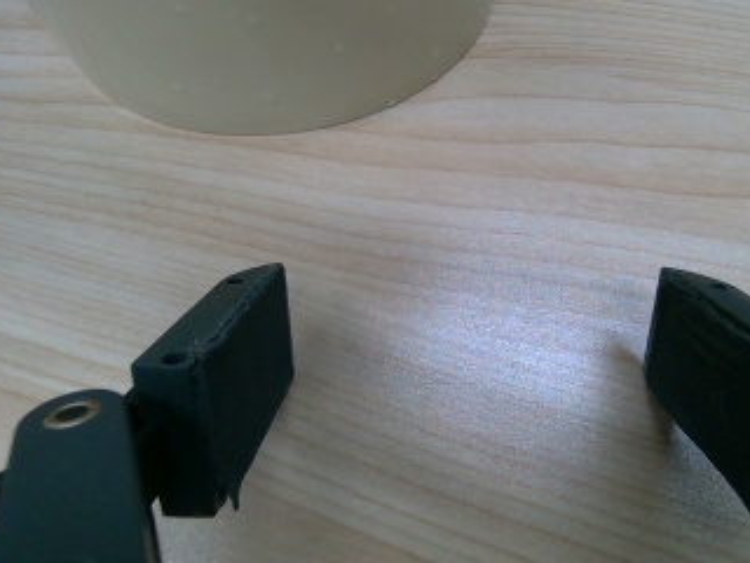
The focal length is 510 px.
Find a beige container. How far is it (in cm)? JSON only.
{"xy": [244, 66], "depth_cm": 11.4}
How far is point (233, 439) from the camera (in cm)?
6.9
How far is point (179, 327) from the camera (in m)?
0.07
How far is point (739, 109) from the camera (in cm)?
13.9
